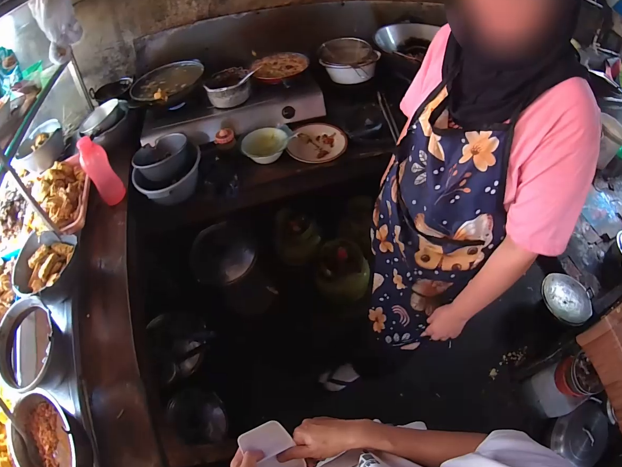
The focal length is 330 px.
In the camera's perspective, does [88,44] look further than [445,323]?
Yes

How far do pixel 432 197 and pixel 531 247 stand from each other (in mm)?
206

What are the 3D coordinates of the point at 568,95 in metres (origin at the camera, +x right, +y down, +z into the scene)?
(0.369, -0.198, 0.329)

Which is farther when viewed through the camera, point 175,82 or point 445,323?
point 175,82

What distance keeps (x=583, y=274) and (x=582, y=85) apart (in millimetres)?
1778

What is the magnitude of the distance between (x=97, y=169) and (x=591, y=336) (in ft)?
5.25

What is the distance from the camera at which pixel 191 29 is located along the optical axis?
1.16 m

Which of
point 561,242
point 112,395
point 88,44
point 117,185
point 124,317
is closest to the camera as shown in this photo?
point 561,242

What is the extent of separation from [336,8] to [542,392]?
1.96 m

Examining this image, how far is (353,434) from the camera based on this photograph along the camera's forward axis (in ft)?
1.24

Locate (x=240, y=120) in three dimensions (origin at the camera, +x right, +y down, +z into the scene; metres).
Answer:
(-0.263, -0.408, 1.125)

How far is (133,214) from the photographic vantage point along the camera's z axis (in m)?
0.88

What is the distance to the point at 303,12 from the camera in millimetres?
1216

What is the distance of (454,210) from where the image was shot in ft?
1.82

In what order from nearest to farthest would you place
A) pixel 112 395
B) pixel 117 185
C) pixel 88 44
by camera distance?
pixel 112 395
pixel 117 185
pixel 88 44

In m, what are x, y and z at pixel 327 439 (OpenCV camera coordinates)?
(0.016, 0.283, 0.382)

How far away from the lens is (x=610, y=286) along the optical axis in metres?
1.35

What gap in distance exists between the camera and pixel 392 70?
128.4 cm

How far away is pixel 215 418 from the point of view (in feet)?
3.59

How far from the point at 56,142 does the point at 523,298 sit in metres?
2.25

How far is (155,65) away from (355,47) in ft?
3.03

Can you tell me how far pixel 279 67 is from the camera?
46.38 inches

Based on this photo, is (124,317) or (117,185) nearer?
(124,317)
